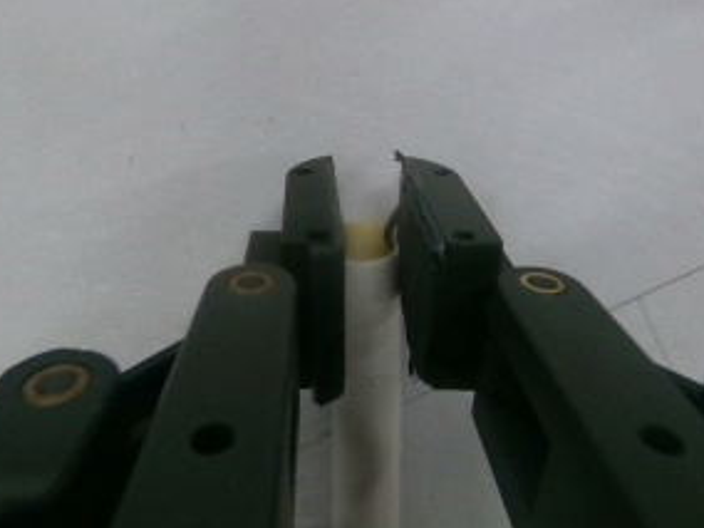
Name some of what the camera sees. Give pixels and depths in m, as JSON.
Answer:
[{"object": "thin white stick", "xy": [365, 368], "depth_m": 0.095}]

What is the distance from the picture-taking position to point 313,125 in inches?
4.28

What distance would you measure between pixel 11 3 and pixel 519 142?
4.28 inches

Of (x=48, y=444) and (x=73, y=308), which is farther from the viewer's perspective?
(x=73, y=308)

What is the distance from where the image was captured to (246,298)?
0.075m

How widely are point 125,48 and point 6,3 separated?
0.089 ft

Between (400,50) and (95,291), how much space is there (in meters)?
0.079

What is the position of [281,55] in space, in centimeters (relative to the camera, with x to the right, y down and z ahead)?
(-1.5, -4.3, 10.9)

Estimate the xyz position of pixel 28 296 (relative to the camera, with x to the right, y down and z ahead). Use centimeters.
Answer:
(-6.6, 0.7, 10.6)

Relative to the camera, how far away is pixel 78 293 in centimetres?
10.7

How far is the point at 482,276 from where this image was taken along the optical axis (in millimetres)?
82

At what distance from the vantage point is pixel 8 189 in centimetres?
10.7

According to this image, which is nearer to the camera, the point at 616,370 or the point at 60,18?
the point at 616,370

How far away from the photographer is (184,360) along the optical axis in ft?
0.209

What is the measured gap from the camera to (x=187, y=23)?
4.26 inches

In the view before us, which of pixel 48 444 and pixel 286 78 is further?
pixel 286 78

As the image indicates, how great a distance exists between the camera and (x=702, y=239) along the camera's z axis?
11.0cm

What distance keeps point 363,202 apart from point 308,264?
1.07 inches
